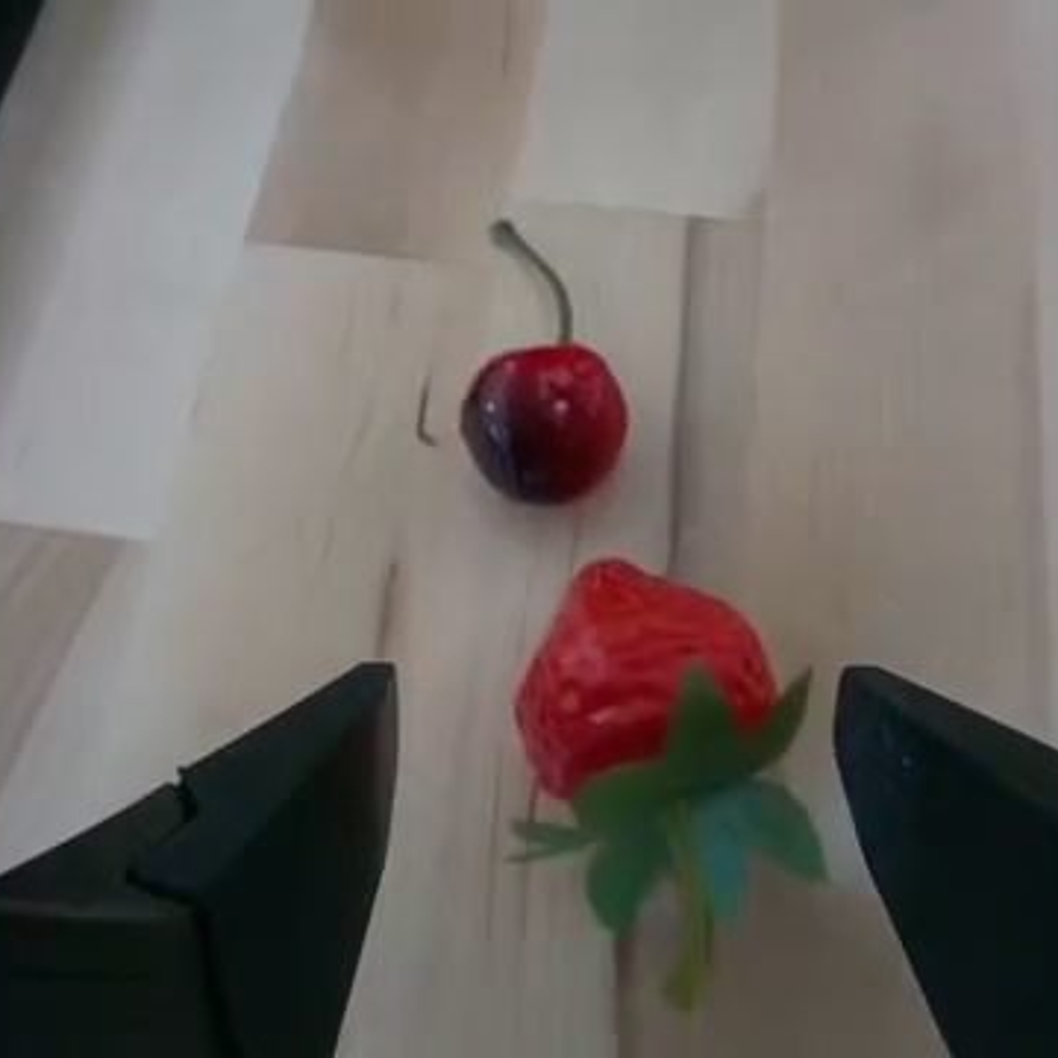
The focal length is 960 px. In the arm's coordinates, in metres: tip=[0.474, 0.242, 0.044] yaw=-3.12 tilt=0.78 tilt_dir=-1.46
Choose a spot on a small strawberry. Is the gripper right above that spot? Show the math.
Small strawberry: pixel (653, 718)
Where the gripper would land: (622, 705)
Error right in the image: about 0.004 m
Error up in the image: about -0.003 m
Image right, in the arm's axes = (cos(yaw), sin(yaw)) = (cos(-3.12), sin(-3.12)) = (-1.000, -0.022)
Image up, in the arm's axes = (-sin(yaw), cos(yaw)) = (0.022, -1.000)
Move = error right * image right + error up * image up = 0.004 * (-1.000, -0.022) + (-0.003) * (0.022, -1.000) = (-0.004, 0.003) m
Target = tip + move = (0.474, 0.242) + (-0.004, 0.003) = (0.470, 0.245) m
Distance to move = sqrt((-0.004)^2 + 0.003^2) = 0.005 m
Lined up (within 0.02 m)? 0.005 < 0.02, so yes
